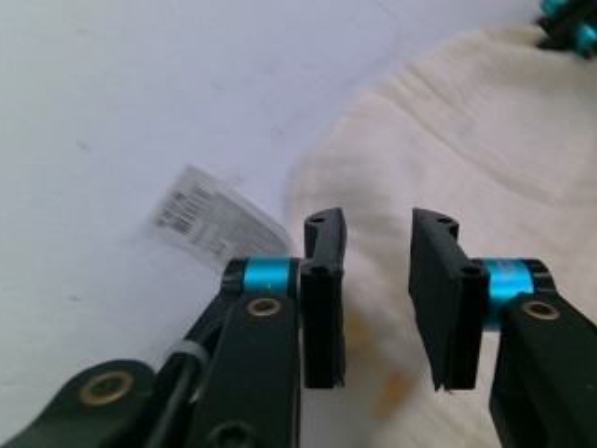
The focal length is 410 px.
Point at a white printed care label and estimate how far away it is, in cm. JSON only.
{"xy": [209, 221], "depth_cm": 16.0}
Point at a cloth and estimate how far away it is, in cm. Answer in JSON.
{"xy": [506, 137], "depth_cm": 21.4}
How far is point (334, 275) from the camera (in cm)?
7.7
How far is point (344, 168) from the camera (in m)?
0.181
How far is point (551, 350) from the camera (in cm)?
6.0
